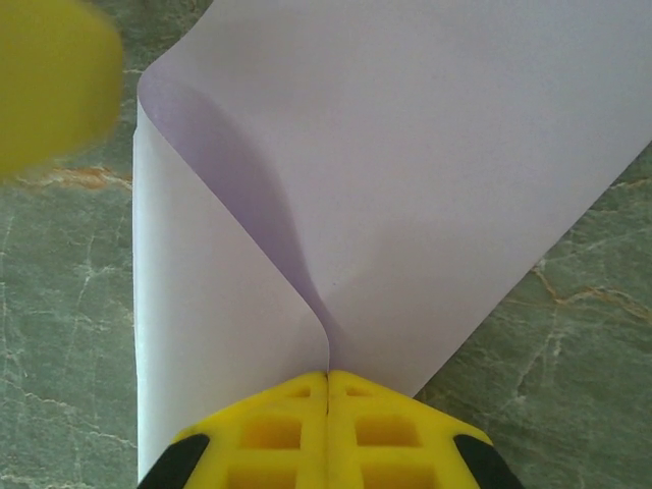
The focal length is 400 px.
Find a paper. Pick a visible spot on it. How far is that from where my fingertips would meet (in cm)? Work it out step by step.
Where the fingertips would meet: at (331, 391), depth ≈ 9.3 cm
Paper: at (359, 167), depth ≈ 9.3 cm
Forward = object depth − fingertip depth = 9.3 − 9.3 = 0.0 cm
Right of the fingertips ≈ 0.6 cm
Down from the fingertips ≈ -5.2 cm
Distance = √(forward² + right² + down²) = √(0.0² + 0.6² + (-5.2)²) = 5.2 cm
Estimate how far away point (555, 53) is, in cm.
8.6
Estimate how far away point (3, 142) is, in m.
0.041
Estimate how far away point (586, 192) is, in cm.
8.5
